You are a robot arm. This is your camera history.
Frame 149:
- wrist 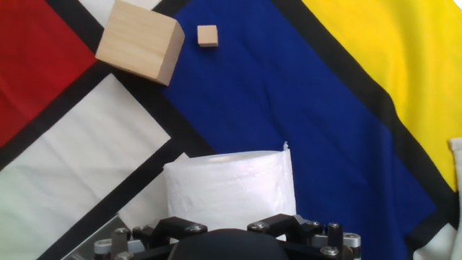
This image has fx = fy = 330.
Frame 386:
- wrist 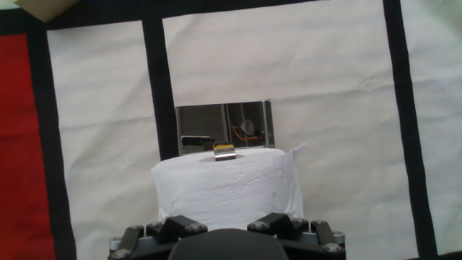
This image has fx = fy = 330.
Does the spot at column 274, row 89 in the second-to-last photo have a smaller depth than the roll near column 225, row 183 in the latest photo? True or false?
false
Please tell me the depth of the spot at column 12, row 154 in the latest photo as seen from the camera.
approx. 330 mm
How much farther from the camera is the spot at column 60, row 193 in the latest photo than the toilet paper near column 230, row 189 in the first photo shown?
119 mm
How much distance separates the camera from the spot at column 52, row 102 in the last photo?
approx. 335 mm
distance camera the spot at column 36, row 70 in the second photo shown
approx. 334 mm
